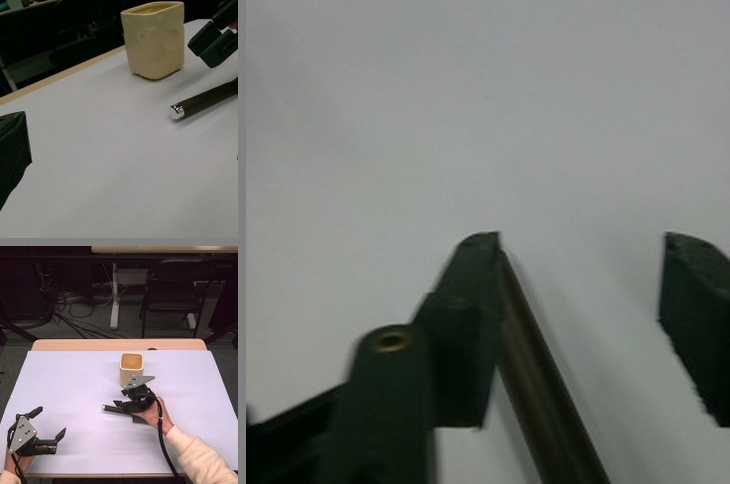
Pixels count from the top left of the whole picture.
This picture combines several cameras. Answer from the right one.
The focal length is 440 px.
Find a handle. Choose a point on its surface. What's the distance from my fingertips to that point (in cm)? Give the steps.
Where the fingertips would meet: at (580, 266), depth ≈ 11.2 cm
Handle: at (543, 394), depth ≈ 13.8 cm
Forward = object depth − fingertip depth = 13.8 − 11.2 = 2.6 cm
Right of the fingertips ≈ -1.0 cm
Down from the fingertips ≈ 4.2 cm
Distance = √(forward² + right² + down²) = √(2.6² + (-1.0)² + 4.2²) = 5.0 cm
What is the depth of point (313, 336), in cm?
16.8
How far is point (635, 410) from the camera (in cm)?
15.1
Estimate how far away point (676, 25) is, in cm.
28.8
